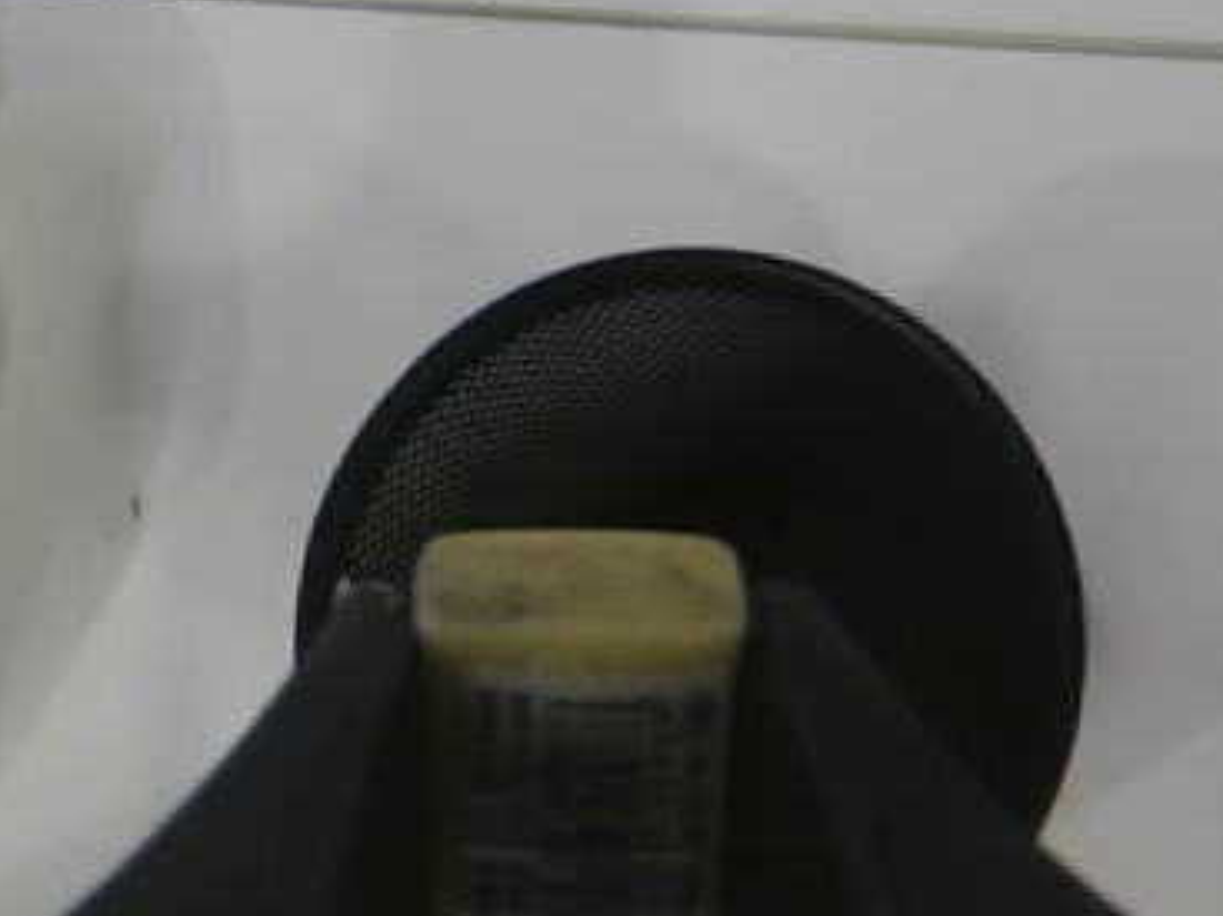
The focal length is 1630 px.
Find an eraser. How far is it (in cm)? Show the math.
Position in the image: (578, 771)
Opposite edges: (438, 777), (724, 777)
Apparent span = 724 - 438 = 286 px
True span: about 1.9 cm
Distance = focal length * true span / apparent span = 1630 * 1.9 / 286 = 10.8 cm
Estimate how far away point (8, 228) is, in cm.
32.7
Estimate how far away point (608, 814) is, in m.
0.109
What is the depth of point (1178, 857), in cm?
24.8
